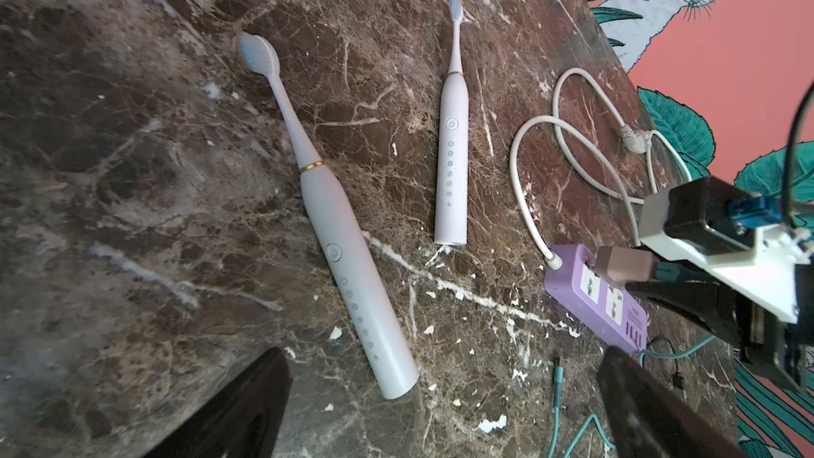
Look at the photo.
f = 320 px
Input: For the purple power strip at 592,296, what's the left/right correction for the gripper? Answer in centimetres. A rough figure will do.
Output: Best guess: 15 centimetres right.
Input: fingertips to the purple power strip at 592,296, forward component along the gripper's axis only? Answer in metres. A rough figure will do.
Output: 0.17 metres more.
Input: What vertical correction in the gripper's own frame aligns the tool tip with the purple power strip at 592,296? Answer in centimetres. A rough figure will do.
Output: It's 15 centimetres down in the gripper's frame.
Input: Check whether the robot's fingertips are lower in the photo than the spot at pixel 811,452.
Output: No.
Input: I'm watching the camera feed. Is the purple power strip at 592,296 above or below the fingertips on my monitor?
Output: In the picture, the purple power strip at 592,296 is above the fingertips.
